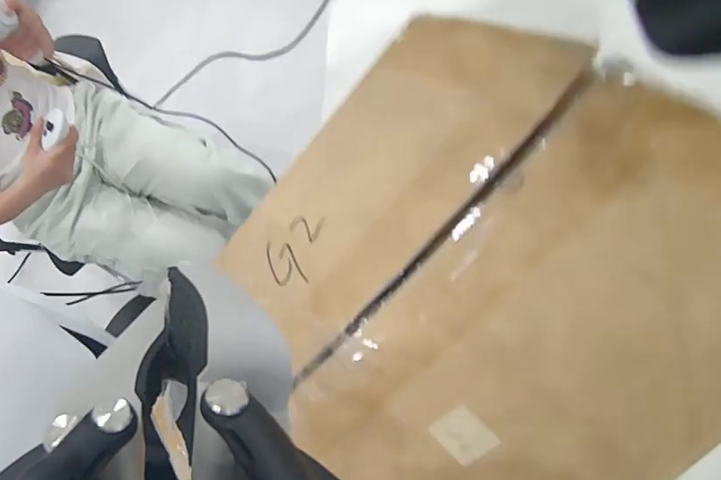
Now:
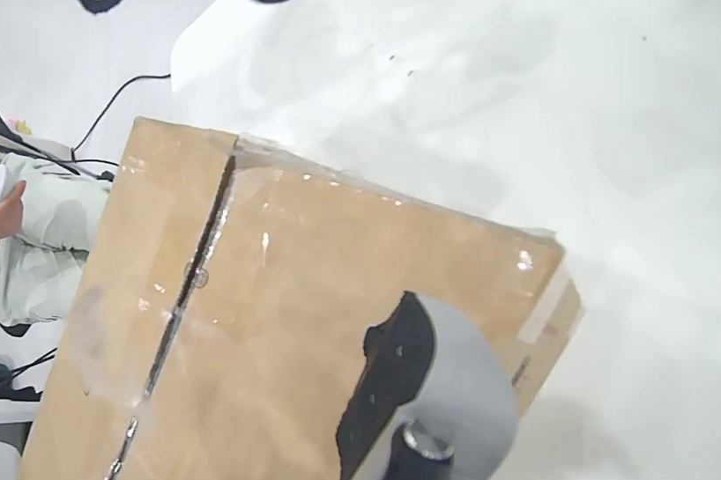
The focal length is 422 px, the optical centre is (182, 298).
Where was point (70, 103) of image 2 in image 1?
[145, 68]
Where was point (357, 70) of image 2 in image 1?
hidden
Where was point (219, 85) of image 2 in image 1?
[385, 42]
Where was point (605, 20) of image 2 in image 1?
out of view
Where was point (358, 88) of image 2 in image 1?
hidden
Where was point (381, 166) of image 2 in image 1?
hidden
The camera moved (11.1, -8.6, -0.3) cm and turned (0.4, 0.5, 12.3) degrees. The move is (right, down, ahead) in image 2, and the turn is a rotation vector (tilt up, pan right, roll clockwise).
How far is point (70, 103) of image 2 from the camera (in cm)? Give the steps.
Same point in image 1: (145, 68)
Lens distortion: small
Without the rotation = (145, 68) rotated by (-0.4, -0.5, -12.3) degrees = (94, 85)
Parallax in x = 94 - 70 = 24 px
Pixels from centre = 94 - 182 = -88 px
Depth = (focal length * move right - pixels from centre * move ahead) / parallax = (422 * 11.1 - (-88) * (-0.3)) / 24 = (4684.2 - 26.4) / 24 = 4657.8 / 24 = 194.1 cm
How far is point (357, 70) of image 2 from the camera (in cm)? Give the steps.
Same point in image 1: hidden, so can't triangulate
Depth by eye: about 31.8 cm
